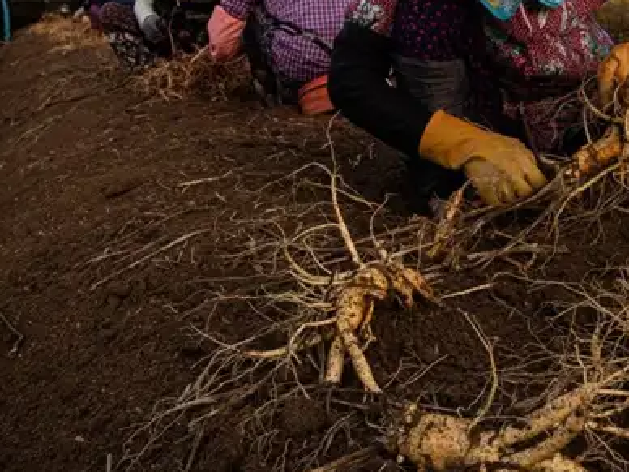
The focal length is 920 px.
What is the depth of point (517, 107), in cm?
167.0
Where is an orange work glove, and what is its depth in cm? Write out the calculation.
Position in the image: (482, 159)
Opposite edges: (425, 128), (539, 188)
Apparent size = sqrt((539 - 425)**2 + (188 - 128)**2) = 129 px
Actual size ~ 20.2 cm
Depth = focal length * actual size / apparent size = 920 * 20.2 / 129 = 144.1 cm
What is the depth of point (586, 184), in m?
1.394
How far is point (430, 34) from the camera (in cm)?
161.8
